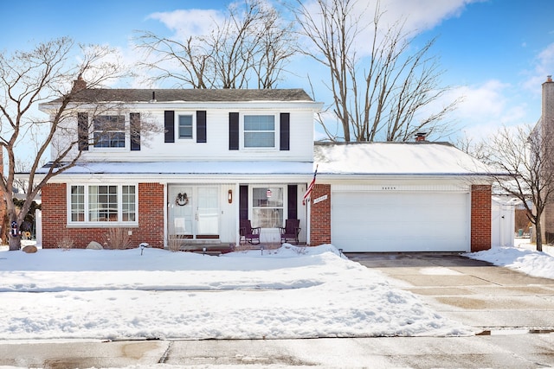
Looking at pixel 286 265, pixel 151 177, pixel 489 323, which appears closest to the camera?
pixel 489 323

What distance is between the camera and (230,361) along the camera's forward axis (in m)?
5.88

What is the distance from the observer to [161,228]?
53.1 feet

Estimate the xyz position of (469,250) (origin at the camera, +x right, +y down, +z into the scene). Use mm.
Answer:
(6821, 2330, 16250)

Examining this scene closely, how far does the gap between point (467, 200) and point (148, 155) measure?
11780 mm

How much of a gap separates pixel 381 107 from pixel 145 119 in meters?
18.8

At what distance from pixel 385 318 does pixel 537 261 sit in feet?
25.2

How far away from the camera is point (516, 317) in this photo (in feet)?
26.2

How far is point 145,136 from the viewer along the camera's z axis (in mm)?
16984

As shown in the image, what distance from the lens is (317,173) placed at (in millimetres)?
15680

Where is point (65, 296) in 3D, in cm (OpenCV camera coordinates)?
(-418, 222, 906)

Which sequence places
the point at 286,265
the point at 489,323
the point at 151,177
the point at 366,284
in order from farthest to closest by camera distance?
the point at 151,177
the point at 286,265
the point at 366,284
the point at 489,323

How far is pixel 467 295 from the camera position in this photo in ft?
32.1

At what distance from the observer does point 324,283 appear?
33.3 ft

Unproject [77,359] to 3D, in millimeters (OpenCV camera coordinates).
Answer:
(-2602, 2292, 5984)

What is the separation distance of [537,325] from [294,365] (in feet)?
14.6

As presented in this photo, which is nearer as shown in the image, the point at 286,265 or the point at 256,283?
the point at 256,283

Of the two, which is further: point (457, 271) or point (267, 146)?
point (267, 146)

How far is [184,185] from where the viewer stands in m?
17.2

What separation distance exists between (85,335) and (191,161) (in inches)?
424

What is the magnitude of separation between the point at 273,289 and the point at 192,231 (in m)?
7.74

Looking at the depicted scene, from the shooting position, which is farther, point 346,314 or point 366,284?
point 366,284

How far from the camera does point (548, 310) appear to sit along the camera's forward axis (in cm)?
845
